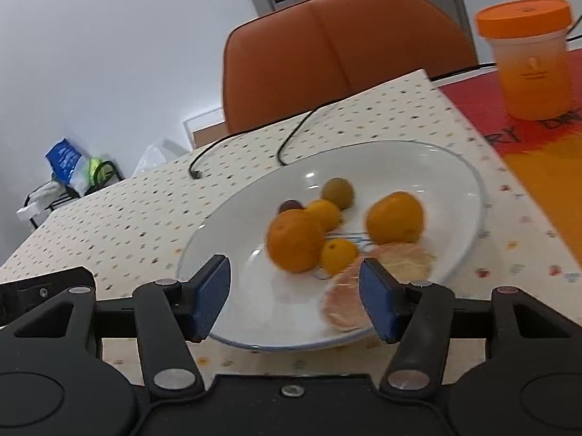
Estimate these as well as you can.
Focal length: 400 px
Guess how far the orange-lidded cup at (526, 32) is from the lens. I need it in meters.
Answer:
about 0.293m
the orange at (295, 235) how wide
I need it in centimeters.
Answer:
about 3.8cm
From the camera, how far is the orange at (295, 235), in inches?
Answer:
about 10.0in
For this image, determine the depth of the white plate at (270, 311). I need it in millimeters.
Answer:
about 242mm
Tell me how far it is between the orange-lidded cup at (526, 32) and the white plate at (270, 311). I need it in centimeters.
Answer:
about 30.9cm
